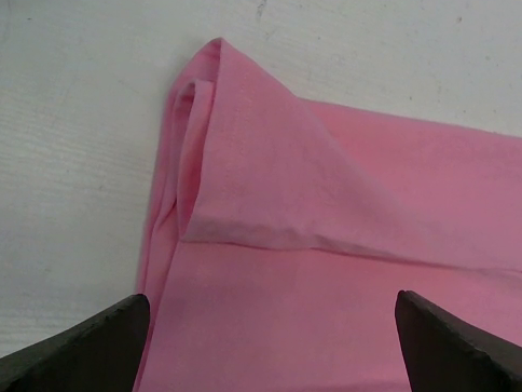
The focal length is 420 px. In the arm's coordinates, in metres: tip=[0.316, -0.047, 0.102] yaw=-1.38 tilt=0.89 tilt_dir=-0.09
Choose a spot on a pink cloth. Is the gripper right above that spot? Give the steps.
Pink cloth: pixel (300, 210)
Spot straight below the gripper: (224, 273)
Error right in the picture ≈ 0.035 m
Error up in the picture ≈ 0.035 m
Picture right, in the arm's axes = (cos(yaw), sin(yaw)) = (cos(-1.38), sin(-1.38)) = (0.190, -0.982)
Picture up, in the arm's axes = (-sin(yaw), cos(yaw)) = (0.982, 0.190)
Move = error right * picture right + error up * picture up = 0.035 * (0.190, -0.982) + 0.035 * (0.982, 0.190) = (0.041, -0.028) m
Target = tip + move = (0.316, -0.047) + (0.041, -0.028) = (0.357, -0.075) m
Length of the move = sqrt(0.041^2 + (-0.028)^2) = 0.050 m
Lined up (within 0.02 m)? 0.050 >= 0.02, so no
